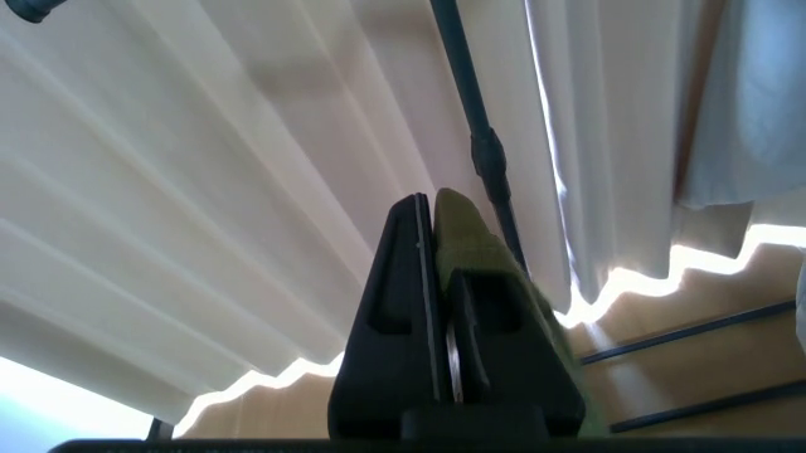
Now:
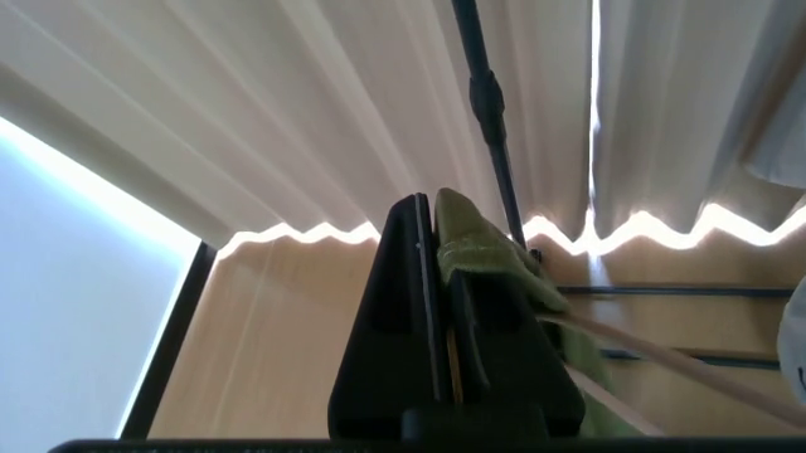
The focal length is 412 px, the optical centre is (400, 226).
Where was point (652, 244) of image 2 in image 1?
[639, 297]
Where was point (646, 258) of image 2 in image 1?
[638, 312]
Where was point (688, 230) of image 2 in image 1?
[666, 275]
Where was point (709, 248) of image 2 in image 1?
[691, 287]
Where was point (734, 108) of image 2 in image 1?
[676, 151]
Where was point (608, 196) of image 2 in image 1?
[588, 260]
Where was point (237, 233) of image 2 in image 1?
[198, 397]
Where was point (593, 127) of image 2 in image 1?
[560, 193]
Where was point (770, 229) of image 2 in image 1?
[734, 256]
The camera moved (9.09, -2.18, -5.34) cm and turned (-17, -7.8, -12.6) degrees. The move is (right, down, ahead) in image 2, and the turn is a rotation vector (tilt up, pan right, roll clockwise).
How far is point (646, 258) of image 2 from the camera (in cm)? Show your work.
Same point in image 1: (638, 312)
Lens distortion: small
With the camera's turn undone = (638, 312) rotated by (17, 7.8, 12.6) degrees = (695, 250)
Parallax in x = 695 - 646 = 49 px
Pixels from centre = 695 - 400 = 295 px
Depth = (focal length × move right - pixels from centre × move ahead) / parallax = (412 × 9.09 - 295 × (-5.34)) / 49 = (3745.08 - (-1575.3)) / 49 = 5320.38 / 49 = 108.6 cm
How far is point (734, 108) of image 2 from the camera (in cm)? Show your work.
Same point in image 1: (676, 151)
Lens distortion: small
With the camera's turn undone = (676, 151) rotated by (17, 7.8, 12.6) degrees = (824, 83)
Parallax in x = 824 - 734 = 90 px
Pixels from centre = 824 - 400 = 424 px
Depth = (focal length × move right - pixels from centre × move ahead) / parallax = (412 × 9.09 - 424 × (-5.34)) / 90 = (3745.08 - (-2264.16)) / 90 = 6009.24 / 90 = 66.8 cm
